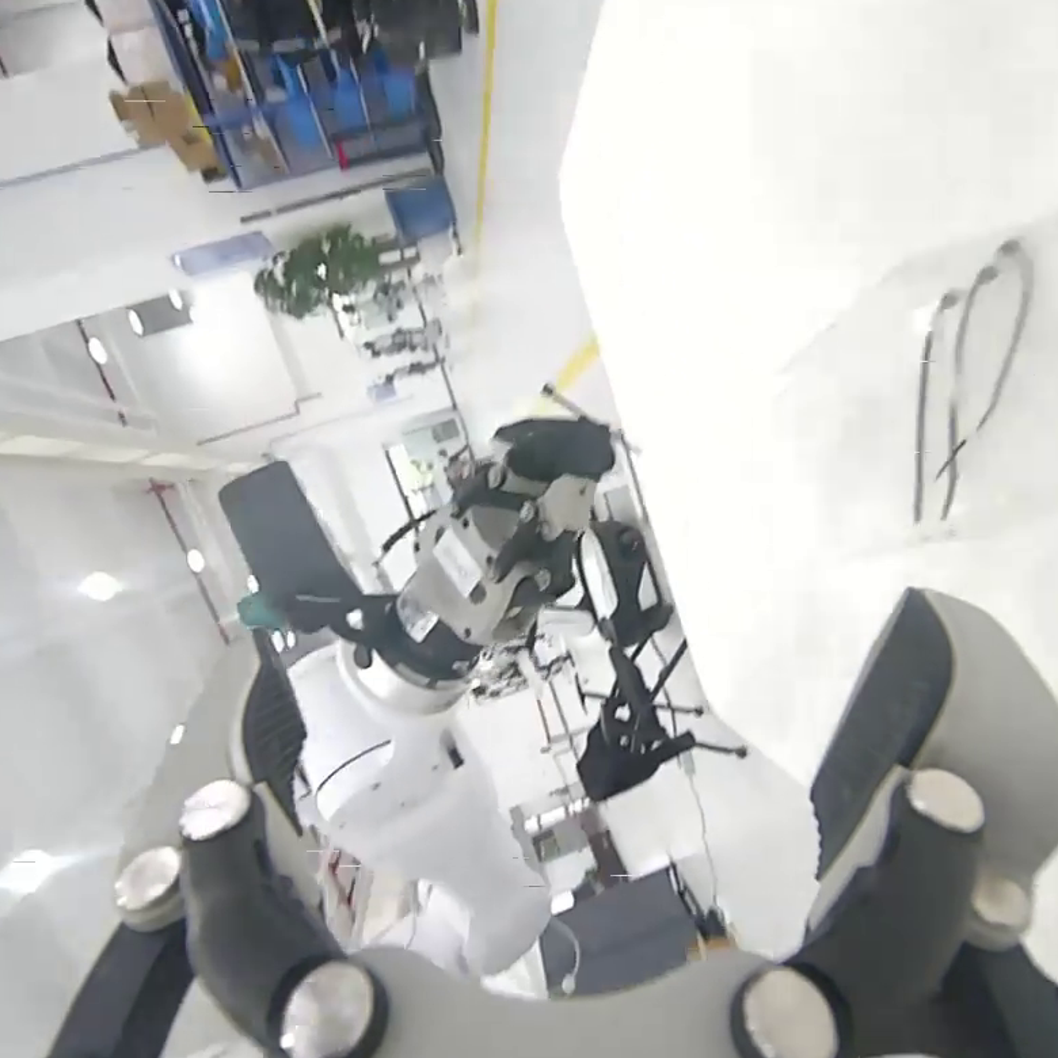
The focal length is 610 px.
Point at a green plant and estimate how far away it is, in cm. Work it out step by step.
Pixel: (323, 263)
Opposite edges: (261, 299), (375, 243)
Apparent span = sqrt((375 - 261)**2 + (299 - 243)**2) = 127 px
Actual span ~ 111.9 cm
Depth = focal length * actual span / apparent span = 610 * 111.9 / 127 = 537.5 cm
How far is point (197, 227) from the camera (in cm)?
455.9
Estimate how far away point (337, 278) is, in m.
5.247
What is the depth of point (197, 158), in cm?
424.9
